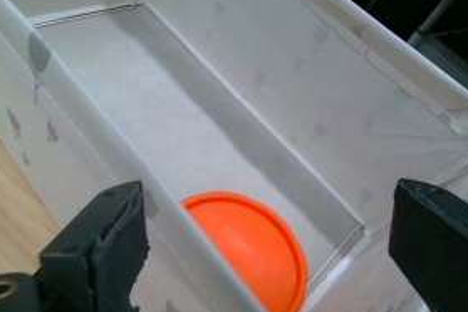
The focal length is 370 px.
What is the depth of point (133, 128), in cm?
41.0
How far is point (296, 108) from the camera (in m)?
0.438
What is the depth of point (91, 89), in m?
0.420
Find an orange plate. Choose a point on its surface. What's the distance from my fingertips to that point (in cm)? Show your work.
Where the fingertips would meet: pixel (268, 197), depth ≈ 11.2 cm
Orange plate: pixel (250, 235), depth ≈ 37.2 cm
Forward = object depth - fingertip depth = 37.2 - 11.2 = 26.0 cm
Right of the fingertips ≈ 0.3 cm
Down from the fingertips ≈ 5.5 cm
Straight-line distance = √(forward² + right² + down²) = √(26.0² + 0.3² + 5.5²) = 26.6 cm
